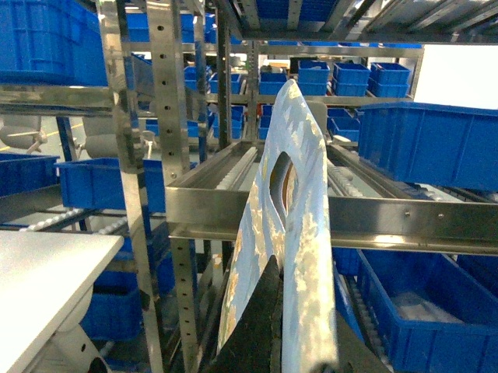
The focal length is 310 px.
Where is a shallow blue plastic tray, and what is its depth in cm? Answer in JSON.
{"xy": [417, 143], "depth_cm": 65.5}
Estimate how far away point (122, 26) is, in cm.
56.9
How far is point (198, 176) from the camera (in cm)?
73.2
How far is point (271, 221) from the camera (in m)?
0.119
